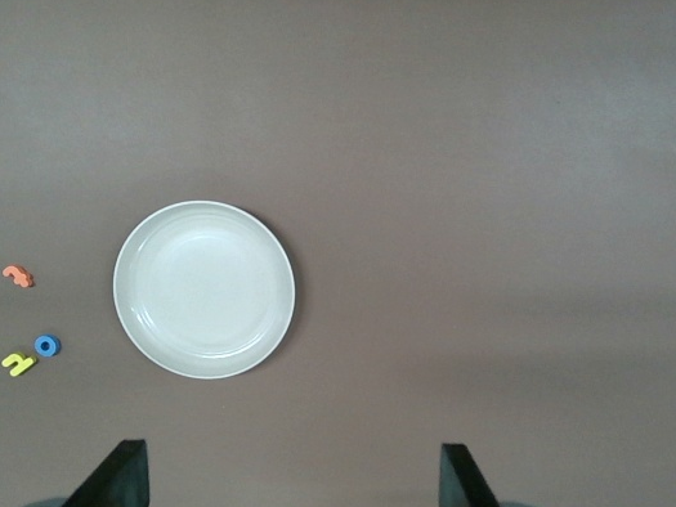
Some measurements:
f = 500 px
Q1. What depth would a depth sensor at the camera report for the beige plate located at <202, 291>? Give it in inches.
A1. 22

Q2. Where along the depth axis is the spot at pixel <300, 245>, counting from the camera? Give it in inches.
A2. 22

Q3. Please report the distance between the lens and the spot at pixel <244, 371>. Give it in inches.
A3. 22

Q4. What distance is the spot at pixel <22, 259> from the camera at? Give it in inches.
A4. 22

